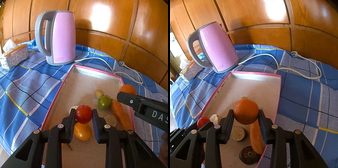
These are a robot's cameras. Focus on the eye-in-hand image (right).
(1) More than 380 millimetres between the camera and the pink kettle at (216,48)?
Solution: no
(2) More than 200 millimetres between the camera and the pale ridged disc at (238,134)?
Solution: no
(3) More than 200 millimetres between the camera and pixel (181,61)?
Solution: yes
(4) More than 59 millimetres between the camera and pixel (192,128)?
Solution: yes
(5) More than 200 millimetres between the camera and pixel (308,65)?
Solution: yes
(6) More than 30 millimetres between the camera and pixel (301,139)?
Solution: yes
